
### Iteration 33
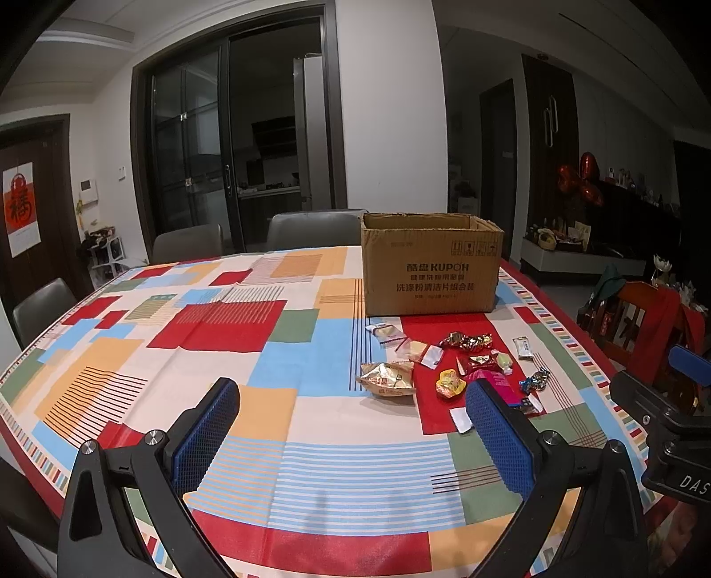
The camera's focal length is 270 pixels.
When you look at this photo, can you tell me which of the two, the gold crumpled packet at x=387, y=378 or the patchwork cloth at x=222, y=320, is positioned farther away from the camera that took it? The patchwork cloth.
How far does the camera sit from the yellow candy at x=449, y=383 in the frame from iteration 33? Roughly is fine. 29cm.

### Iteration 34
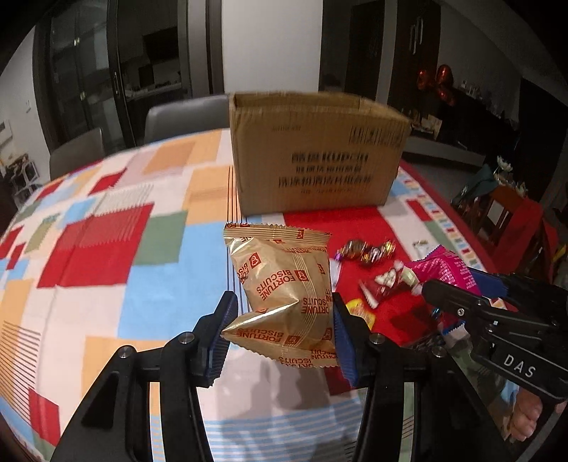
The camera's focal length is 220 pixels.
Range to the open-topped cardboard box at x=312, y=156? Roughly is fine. 25cm.
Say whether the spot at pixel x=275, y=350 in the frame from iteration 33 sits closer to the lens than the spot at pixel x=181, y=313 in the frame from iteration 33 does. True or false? True.

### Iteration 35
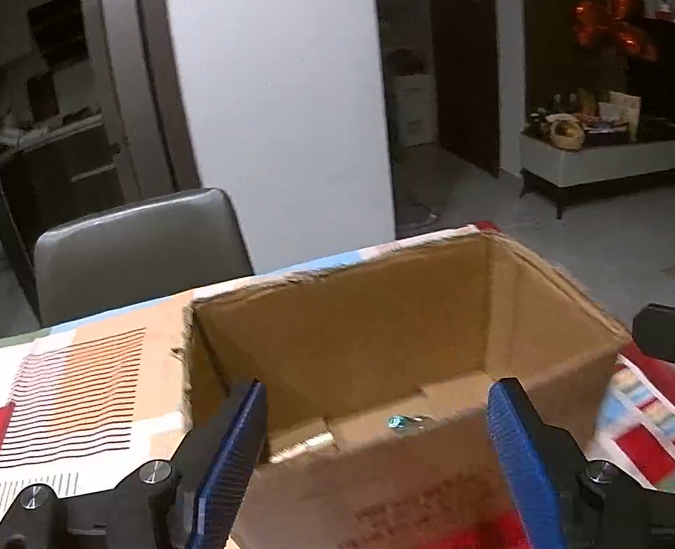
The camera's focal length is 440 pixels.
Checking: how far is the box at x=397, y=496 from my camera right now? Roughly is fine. 20cm.
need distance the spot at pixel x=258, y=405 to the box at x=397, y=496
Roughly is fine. 13cm.
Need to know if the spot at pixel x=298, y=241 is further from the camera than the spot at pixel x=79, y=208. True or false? False.
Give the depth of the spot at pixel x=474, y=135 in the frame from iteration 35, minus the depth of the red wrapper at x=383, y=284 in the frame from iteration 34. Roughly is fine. 271cm.
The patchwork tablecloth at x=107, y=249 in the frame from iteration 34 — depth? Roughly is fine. 26cm.

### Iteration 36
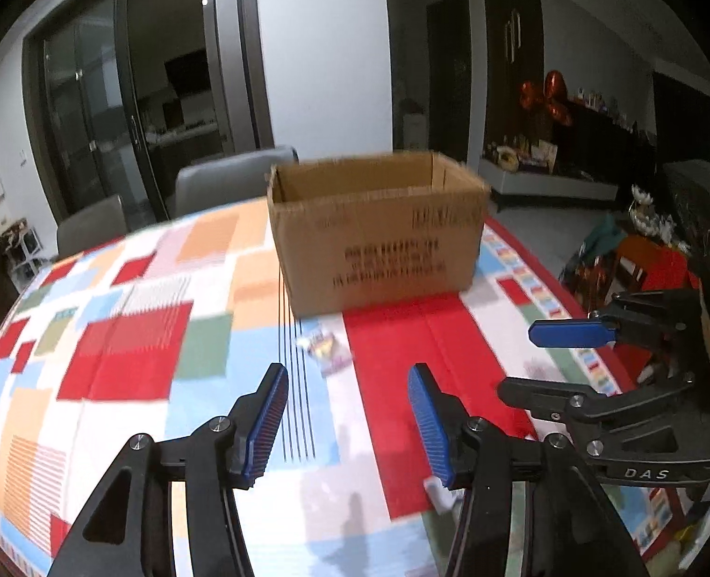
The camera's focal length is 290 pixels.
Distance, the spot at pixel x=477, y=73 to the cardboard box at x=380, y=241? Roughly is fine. 266cm.
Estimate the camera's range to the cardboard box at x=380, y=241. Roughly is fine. 29cm.
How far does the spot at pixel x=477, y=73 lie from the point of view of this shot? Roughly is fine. 185cm.

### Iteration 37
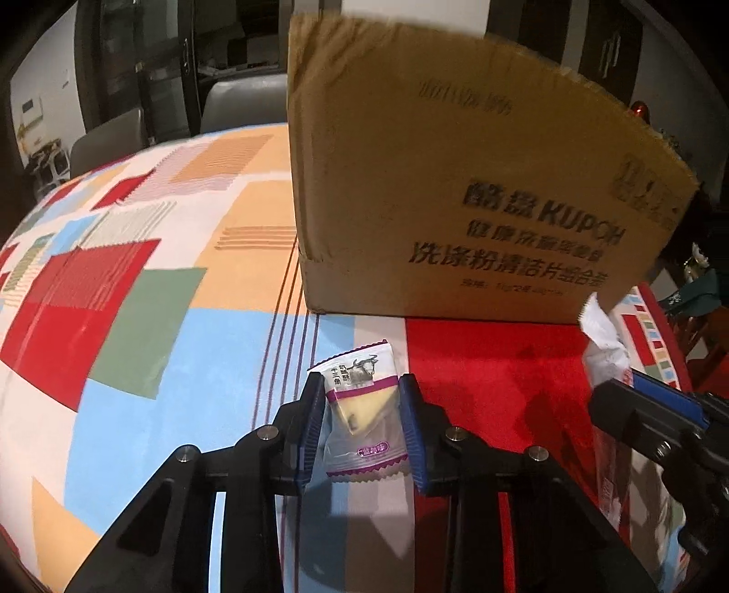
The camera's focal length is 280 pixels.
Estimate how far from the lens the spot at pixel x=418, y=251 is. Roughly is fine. 12cm.
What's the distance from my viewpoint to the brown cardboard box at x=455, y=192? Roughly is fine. 10cm.
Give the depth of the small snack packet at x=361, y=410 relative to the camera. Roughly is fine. 12cm.
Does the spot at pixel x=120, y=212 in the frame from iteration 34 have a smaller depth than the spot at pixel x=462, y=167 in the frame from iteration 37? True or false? False.
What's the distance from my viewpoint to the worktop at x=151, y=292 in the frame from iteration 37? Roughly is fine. 17cm.

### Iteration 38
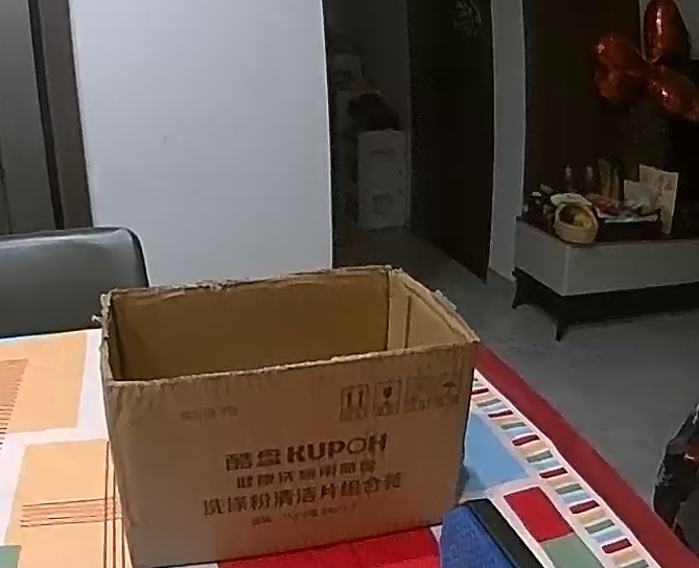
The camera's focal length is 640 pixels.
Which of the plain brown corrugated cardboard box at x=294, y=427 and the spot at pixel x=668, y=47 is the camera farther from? The spot at pixel x=668, y=47.
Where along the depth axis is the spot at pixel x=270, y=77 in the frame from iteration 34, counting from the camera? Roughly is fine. 106cm.
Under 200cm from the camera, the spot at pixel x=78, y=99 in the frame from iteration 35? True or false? False.
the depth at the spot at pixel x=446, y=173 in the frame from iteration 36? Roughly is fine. 36cm.
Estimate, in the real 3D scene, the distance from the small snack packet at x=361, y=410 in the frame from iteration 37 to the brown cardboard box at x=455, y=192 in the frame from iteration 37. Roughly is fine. 10cm.
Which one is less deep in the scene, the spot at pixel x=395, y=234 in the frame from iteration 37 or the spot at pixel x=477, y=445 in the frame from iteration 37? The spot at pixel x=477, y=445 in the frame from iteration 37.
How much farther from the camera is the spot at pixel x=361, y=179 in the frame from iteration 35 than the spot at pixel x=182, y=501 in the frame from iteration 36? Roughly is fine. 125cm.
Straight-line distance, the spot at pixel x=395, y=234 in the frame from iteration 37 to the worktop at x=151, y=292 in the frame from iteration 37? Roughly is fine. 19cm.
